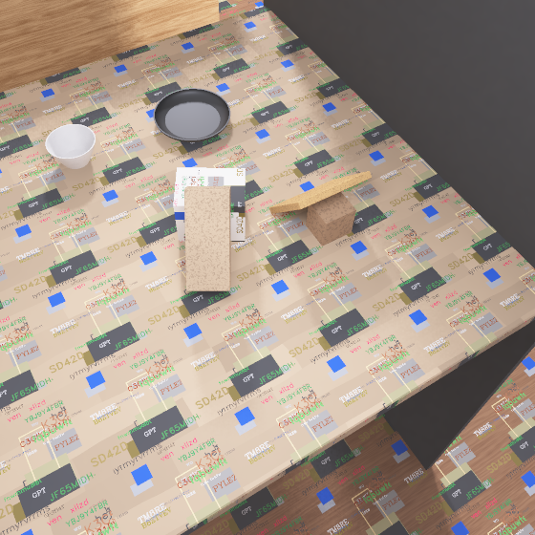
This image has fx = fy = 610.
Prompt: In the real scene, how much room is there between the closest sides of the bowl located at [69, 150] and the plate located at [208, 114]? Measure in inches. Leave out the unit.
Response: 5

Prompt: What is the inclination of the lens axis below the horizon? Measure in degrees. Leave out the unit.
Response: 56

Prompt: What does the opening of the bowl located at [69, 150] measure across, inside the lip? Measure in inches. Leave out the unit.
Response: 3

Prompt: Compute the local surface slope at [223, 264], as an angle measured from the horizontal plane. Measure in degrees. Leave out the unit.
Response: 48

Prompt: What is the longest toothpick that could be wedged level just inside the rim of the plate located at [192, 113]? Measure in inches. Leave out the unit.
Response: 5

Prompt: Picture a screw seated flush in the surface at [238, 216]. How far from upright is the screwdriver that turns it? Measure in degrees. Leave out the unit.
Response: 90

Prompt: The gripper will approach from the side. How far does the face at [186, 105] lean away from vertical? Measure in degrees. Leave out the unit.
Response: 88

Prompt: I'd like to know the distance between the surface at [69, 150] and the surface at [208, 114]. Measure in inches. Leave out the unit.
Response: 10

